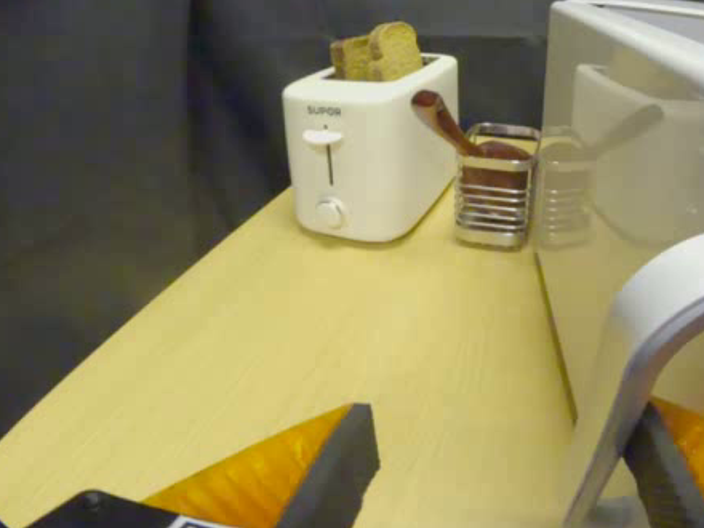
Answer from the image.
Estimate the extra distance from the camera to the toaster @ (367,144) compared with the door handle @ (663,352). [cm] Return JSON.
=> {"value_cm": 35.7}
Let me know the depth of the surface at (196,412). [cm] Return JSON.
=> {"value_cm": 34.9}
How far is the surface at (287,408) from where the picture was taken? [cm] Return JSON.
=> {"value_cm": 34.7}
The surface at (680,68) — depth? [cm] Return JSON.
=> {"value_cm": 12.5}
